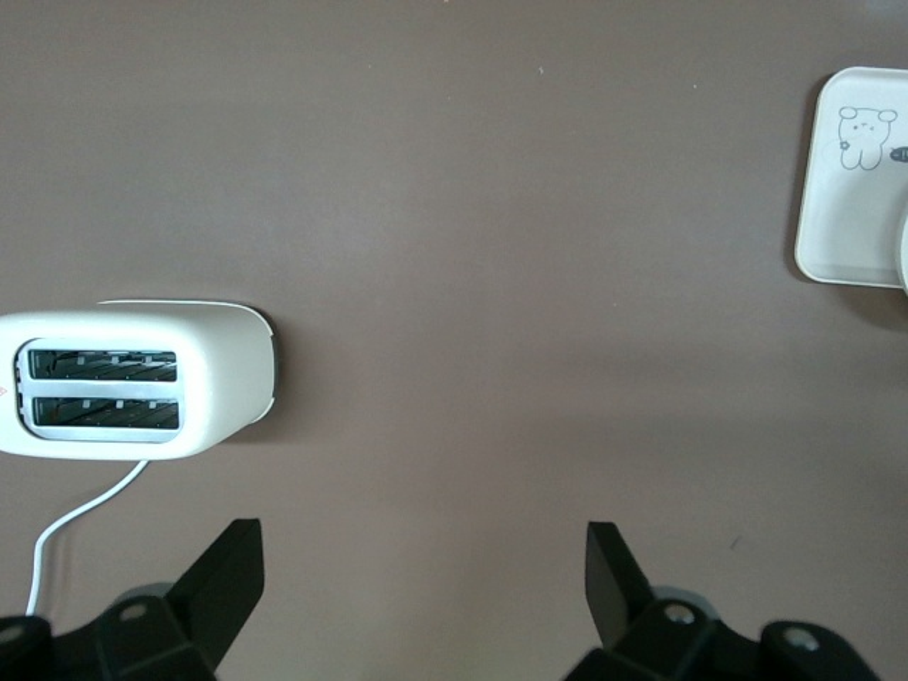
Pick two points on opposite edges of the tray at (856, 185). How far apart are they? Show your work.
Actual size: about 22.2 cm
Edges: (847, 282), (864, 69)
Size in the image = sqrt((864 - 847)^2 + (282 - 69)^2) = 214 px
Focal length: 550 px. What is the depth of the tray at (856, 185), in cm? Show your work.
Distance = focal length * actual size / size in the image = 550 * 22.2 / 214 = 57.1 cm
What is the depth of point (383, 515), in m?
0.638
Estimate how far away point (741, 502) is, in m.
0.630
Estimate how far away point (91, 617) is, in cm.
65.9
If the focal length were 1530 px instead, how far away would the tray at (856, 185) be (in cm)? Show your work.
Distance = focal length * actual size / size in the image = 1530 * 22.2 / 214 = 158.7 cm
